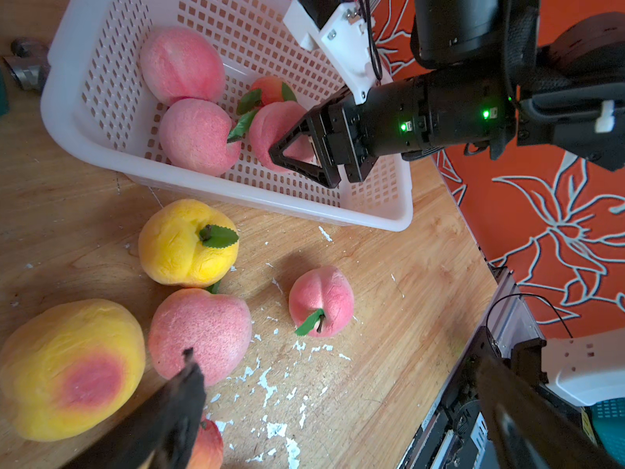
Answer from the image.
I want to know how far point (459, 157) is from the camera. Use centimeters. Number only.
63.1
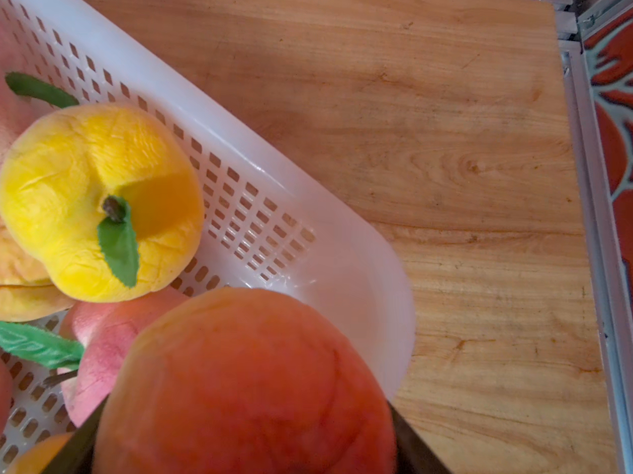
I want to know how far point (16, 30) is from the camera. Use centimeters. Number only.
14.5
